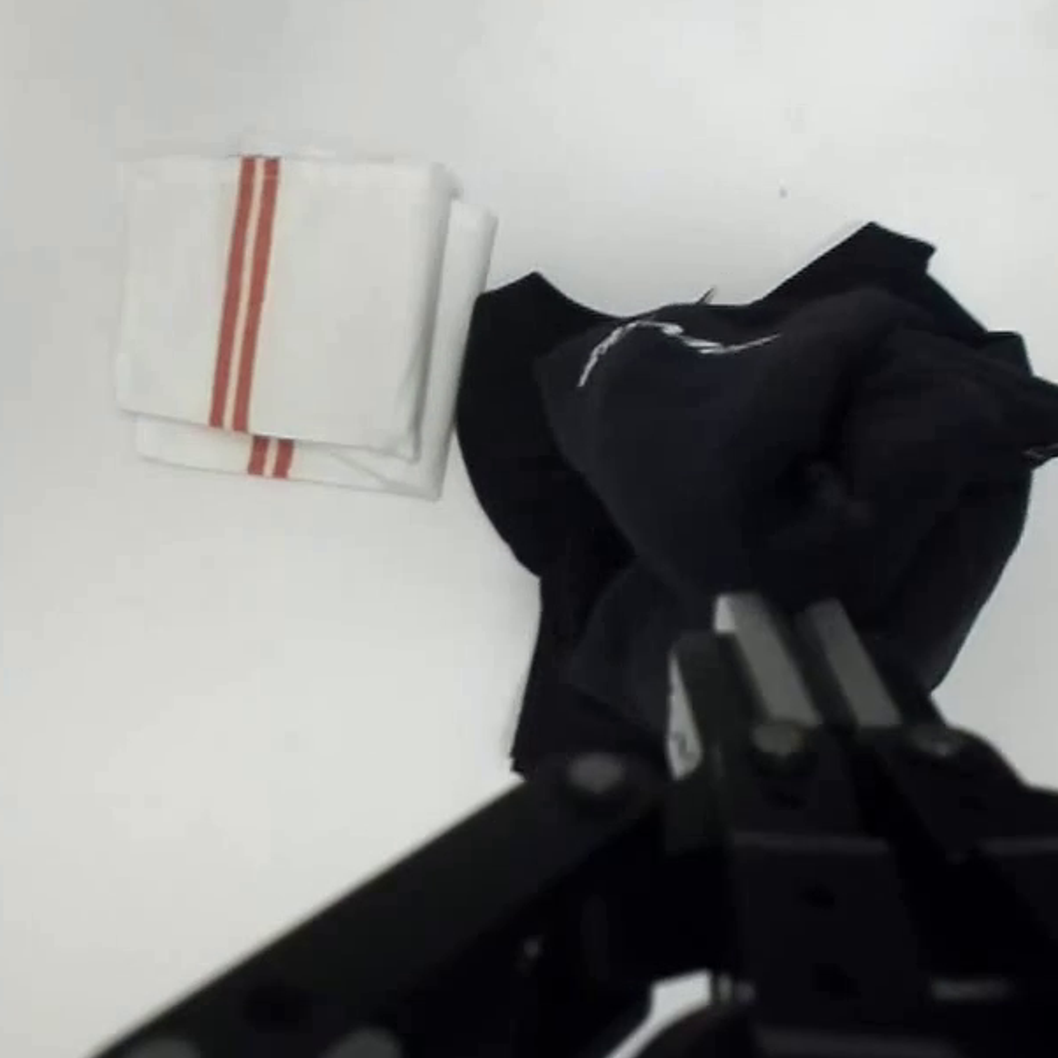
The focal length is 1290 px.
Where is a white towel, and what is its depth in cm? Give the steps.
Pixel: (283, 257)
Edges: (256, 434), (293, 159)
Span in pixels = √((293 - 256)² + (434 - 159)²) = 277 px
Physical span ≈ 13.8 cm
Distance from the camera = focal length × physical span / span in pixels = 1290 × 13.8 / 277 = 64.3 cm
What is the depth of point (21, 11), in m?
0.694
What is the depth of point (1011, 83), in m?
0.578
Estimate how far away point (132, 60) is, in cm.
67.9
